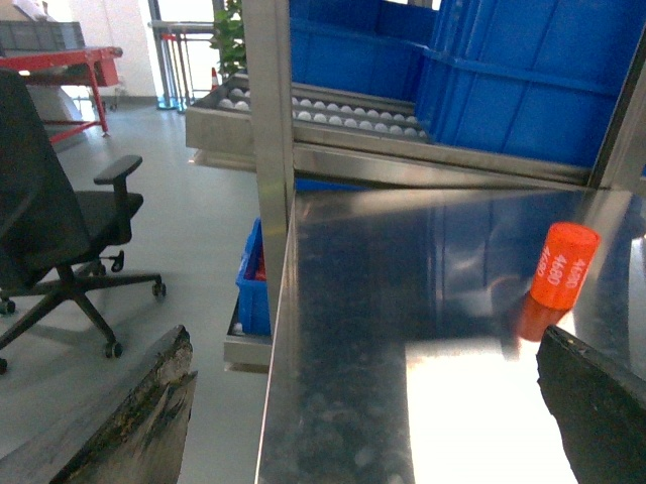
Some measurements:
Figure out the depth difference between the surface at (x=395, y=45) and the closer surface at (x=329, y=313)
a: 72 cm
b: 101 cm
a
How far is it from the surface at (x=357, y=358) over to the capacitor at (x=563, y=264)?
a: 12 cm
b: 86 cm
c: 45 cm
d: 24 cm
d
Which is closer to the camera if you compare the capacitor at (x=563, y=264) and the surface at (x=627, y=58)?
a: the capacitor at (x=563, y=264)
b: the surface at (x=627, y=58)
a
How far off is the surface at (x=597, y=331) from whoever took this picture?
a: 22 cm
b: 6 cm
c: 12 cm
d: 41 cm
d
